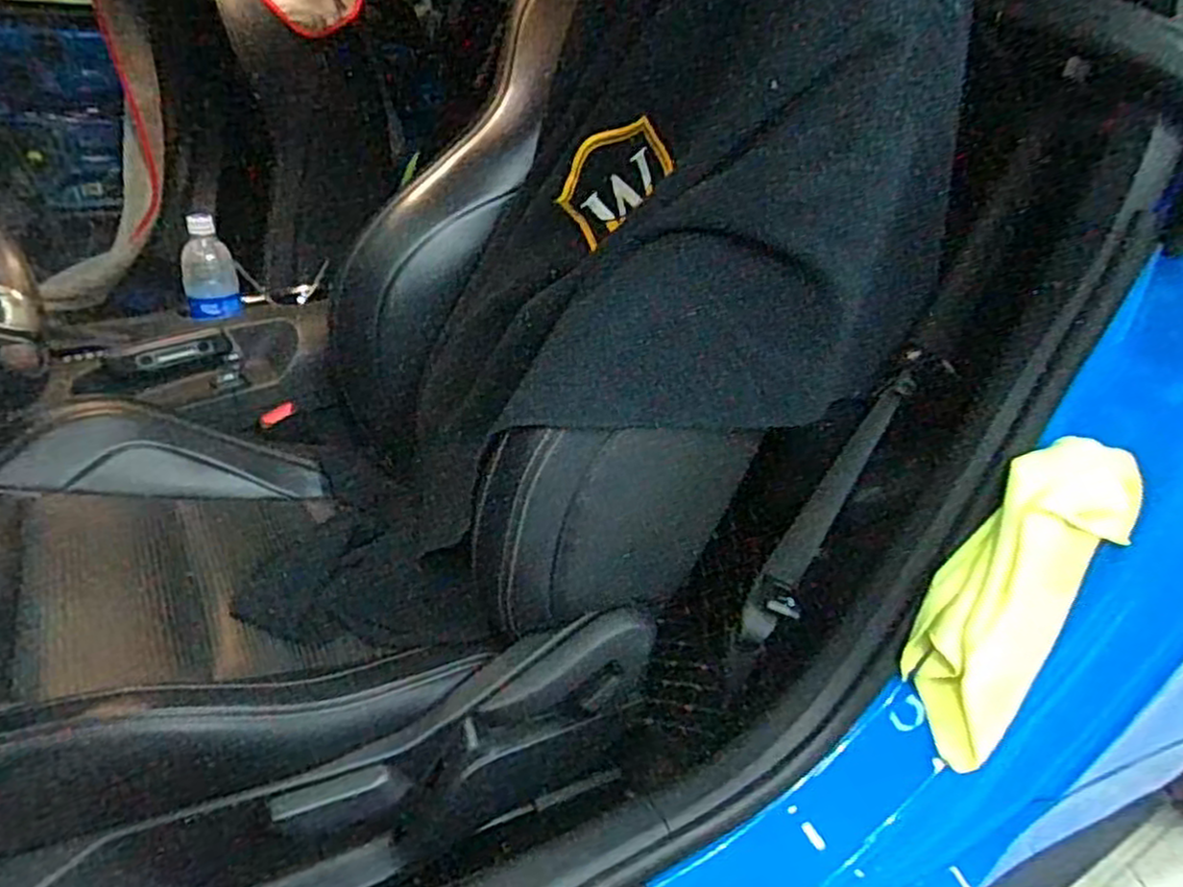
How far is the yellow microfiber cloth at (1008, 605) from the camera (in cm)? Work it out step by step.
Endpoints: (1132, 453), (938, 753)
True size ≈ 30.6 cm
Apparent size = √((1132 - 938)² + (753 - 453)²) = 357 px
Focal length ≈ 760 px
Distance from the camera = focal length · true size / apparent size = 760 · 30.6 / 357 = 65.1 cm
